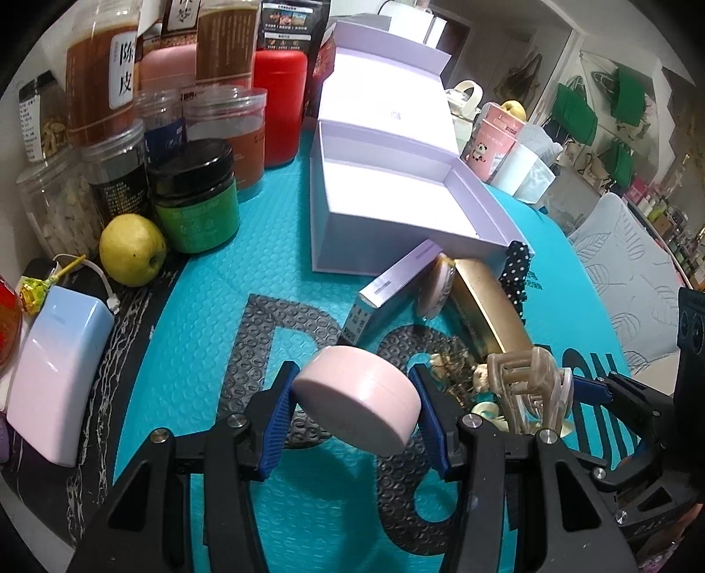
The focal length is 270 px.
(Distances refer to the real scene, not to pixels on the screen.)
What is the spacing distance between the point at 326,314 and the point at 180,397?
11.8cm

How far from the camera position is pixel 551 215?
1.69 meters

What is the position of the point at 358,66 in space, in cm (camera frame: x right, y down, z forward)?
(1.2, -39.1, 33.1)

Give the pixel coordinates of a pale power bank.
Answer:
(57, 366)

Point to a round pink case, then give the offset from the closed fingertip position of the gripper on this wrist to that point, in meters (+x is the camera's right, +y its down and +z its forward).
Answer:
[357, 398], offset (0.002, -0.004, -0.051)

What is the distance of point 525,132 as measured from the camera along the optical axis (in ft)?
2.09

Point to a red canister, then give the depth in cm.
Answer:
[280,106], 24.5 cm

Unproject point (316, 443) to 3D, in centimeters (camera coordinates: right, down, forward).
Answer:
(-2.0, 8.3, 13.9)

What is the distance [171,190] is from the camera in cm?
14.9

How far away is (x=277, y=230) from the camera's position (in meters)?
0.24

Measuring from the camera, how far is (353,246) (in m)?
0.20

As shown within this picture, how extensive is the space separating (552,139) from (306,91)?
2004 millimetres

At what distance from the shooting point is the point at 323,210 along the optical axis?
201 millimetres

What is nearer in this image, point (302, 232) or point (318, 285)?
point (318, 285)

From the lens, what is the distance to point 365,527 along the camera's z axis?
0.11 metres

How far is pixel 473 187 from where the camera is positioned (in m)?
0.34

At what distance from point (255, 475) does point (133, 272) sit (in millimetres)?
168

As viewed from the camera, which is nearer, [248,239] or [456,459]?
[456,459]

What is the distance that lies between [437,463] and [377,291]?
0.10 meters

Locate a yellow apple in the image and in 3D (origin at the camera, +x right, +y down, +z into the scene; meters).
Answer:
[131,249], at (-0.153, -0.034, 0.140)

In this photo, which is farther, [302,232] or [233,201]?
[302,232]
